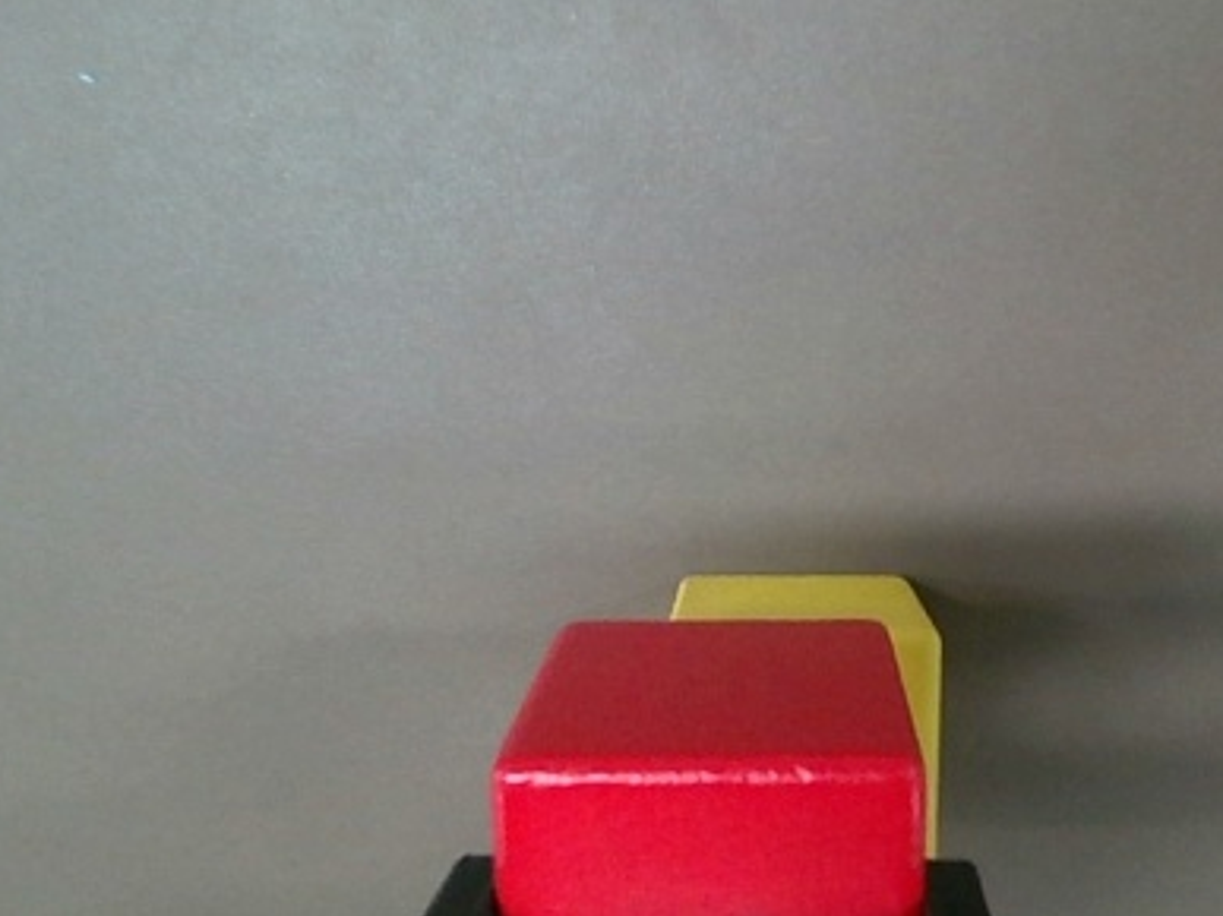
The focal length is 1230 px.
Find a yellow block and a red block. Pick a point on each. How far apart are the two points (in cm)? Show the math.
Yellow block: pixel (712, 592), depth ≈ 25.2 cm
Red block: pixel (706, 781), depth ≈ 14.3 cm
Gap across the image ≈ 1.2 cm
Depth gap = 25.2 - 14.3 = 10.9 cm
Distance = sqrt(gap across the image^2 + depth gap^2) = sqrt(1.2^2 + 10.9^2) = 11.0 cm
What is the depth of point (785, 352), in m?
0.260
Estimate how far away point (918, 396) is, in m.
0.262
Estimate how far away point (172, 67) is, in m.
0.251
